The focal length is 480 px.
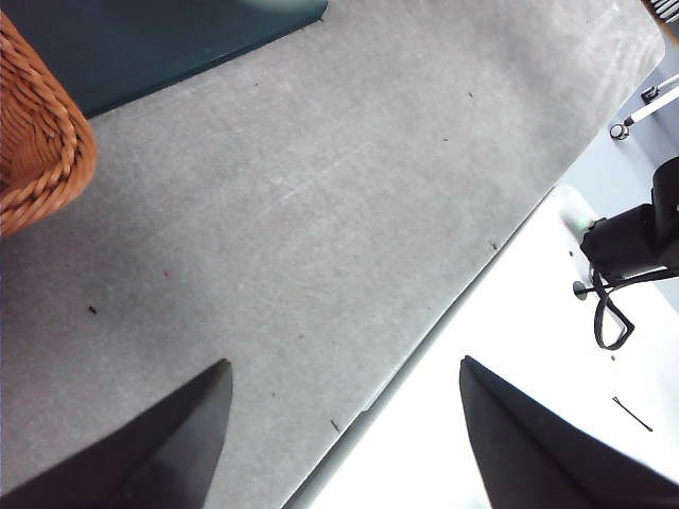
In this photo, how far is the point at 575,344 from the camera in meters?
0.442

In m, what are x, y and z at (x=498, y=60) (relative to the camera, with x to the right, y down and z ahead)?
(0.163, -0.211, 0.526)

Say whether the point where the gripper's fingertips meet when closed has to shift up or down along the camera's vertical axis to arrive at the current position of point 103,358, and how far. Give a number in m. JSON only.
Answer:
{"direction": "down", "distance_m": 0.026}

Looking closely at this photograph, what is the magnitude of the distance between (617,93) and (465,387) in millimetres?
662

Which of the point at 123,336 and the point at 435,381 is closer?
the point at 123,336

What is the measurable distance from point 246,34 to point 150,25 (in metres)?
0.069

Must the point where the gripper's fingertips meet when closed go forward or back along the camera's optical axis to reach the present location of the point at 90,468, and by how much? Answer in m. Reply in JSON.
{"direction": "back", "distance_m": 0.048}

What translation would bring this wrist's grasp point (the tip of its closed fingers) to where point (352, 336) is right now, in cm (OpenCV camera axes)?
(0.3, 2.7, 21.2)

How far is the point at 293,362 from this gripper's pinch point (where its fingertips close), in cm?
19.3

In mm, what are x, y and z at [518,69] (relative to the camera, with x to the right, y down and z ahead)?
(190, -207, 539)

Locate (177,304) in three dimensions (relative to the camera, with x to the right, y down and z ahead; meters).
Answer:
(-0.100, 0.029, 0.285)

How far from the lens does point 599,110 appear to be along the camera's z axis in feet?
1.968

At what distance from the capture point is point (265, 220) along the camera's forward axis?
330 millimetres

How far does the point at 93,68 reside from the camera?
0.985 feet

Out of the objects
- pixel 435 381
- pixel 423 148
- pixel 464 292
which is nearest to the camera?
pixel 435 381

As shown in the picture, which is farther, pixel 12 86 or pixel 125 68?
pixel 125 68

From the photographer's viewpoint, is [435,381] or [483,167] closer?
[435,381]

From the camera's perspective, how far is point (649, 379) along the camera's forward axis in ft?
1.575

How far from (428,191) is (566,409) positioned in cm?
22.0

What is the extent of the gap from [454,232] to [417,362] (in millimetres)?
121

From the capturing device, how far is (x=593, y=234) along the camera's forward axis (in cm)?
48.5

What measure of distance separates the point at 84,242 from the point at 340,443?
195mm

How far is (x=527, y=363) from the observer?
15.99 inches

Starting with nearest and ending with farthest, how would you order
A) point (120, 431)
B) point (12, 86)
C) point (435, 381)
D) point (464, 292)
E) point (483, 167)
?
point (120, 431), point (12, 86), point (435, 381), point (464, 292), point (483, 167)

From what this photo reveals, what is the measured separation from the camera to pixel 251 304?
1.006 feet

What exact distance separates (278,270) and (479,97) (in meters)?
0.299

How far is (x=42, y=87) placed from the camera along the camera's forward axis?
0.224 m
